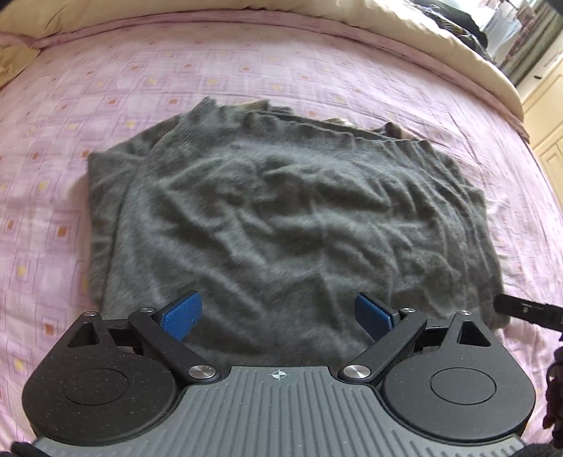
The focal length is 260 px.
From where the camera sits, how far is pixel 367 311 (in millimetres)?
121

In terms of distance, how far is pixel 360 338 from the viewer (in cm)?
18.7

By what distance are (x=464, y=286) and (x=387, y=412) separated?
0.247m

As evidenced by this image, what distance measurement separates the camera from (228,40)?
0.349m

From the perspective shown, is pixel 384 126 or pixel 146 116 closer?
pixel 146 116

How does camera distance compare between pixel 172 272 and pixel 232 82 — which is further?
pixel 232 82

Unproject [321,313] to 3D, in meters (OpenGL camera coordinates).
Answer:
(0.032, -0.058, -0.189)

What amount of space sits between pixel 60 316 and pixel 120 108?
0.235 m

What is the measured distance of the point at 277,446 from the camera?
1.54 inches

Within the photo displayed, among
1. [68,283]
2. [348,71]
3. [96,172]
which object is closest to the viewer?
[68,283]

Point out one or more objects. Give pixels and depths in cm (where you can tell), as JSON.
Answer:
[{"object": "pink patterned bedsheet", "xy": [52, 210], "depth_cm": 18.0}, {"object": "wooden cabinet", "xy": [549, 116]}, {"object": "grey knitted sweater", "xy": [281, 217], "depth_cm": 21.0}, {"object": "cream duvet", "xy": [328, 13], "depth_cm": 39.9}]

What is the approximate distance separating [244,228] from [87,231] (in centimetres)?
14.0

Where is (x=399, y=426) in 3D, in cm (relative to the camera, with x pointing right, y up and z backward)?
(2.6, -4.2, -4.2)

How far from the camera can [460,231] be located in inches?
9.39

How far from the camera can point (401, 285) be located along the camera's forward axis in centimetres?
20.3

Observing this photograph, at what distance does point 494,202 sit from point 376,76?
0.972ft

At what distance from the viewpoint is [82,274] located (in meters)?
0.170

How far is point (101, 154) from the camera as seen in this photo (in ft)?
0.640
